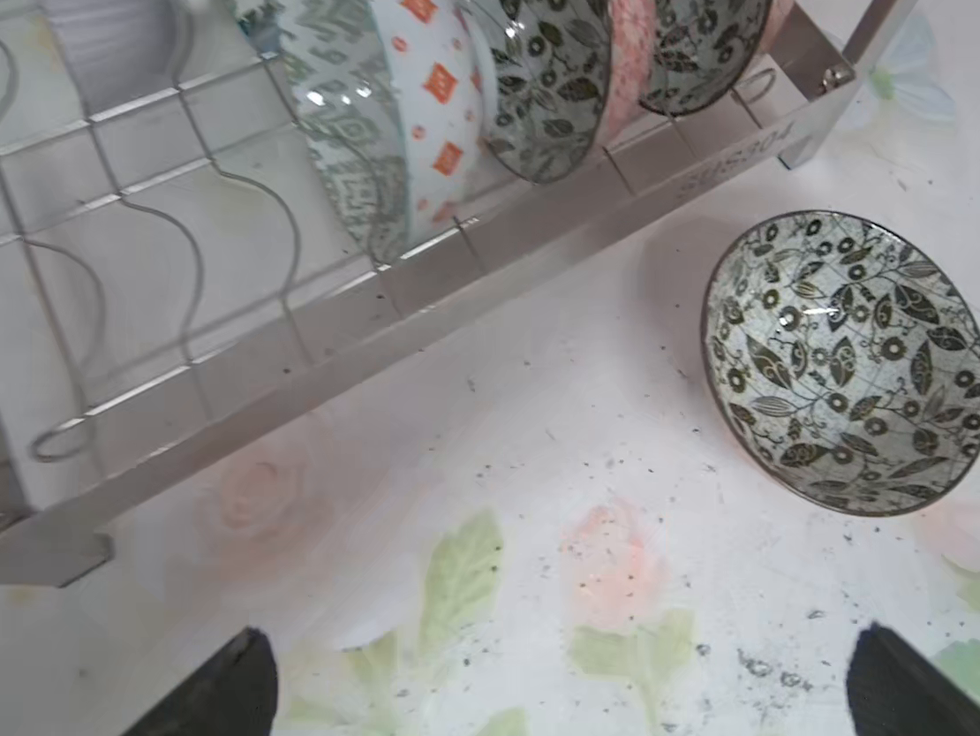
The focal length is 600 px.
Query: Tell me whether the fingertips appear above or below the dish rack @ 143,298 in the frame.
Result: In the frame, the fingertips are below the dish rack @ 143,298.
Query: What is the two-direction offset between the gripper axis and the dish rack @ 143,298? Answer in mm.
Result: Move 192 mm left and 23 mm down.
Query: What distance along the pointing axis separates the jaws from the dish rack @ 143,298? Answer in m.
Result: Around 0.192 m forward.
